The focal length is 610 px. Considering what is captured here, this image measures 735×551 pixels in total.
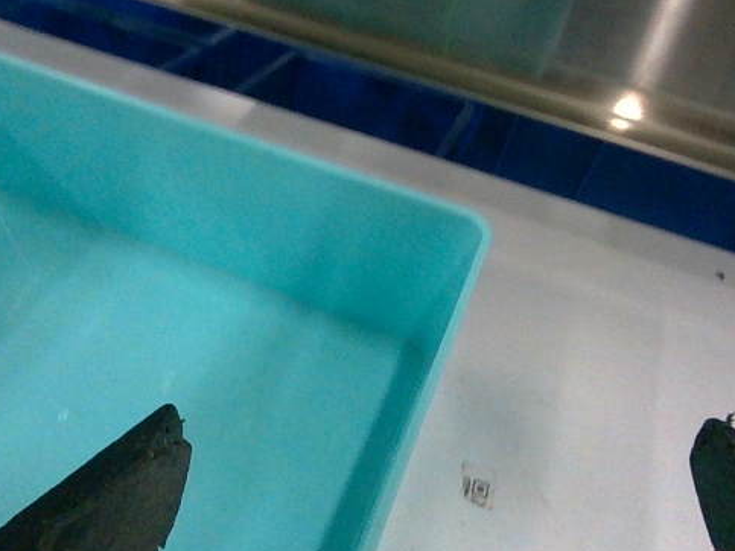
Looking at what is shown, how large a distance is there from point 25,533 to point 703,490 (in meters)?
0.097

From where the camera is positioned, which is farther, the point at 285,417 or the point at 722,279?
the point at 722,279

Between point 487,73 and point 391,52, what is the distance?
0.059 m

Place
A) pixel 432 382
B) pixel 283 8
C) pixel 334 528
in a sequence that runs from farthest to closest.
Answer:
pixel 283 8
pixel 334 528
pixel 432 382

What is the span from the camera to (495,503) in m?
0.280

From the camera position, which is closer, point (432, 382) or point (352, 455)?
point (432, 382)

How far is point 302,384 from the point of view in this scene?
12.28 inches

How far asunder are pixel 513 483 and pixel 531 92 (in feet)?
0.709

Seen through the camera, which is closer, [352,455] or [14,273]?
[352,455]

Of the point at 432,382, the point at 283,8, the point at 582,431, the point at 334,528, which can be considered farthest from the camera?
the point at 283,8

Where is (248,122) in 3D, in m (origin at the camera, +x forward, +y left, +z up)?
(0.456, 0.088, 0.113)

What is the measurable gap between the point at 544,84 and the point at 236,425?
0.822 feet

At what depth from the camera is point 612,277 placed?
39.2 cm

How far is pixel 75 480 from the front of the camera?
0.079 meters

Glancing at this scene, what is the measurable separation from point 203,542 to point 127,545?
0.197 m

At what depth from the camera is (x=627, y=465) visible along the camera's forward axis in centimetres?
30.2

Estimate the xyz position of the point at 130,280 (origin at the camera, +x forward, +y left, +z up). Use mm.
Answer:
(345, 133, -3)

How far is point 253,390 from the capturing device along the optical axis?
0.308m

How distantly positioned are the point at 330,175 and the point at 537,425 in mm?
165

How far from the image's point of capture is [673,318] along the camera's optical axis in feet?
1.228

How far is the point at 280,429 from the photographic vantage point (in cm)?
29.5

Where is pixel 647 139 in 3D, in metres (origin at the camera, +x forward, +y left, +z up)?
(0.338, -0.157, 0.076)

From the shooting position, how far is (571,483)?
0.291 metres
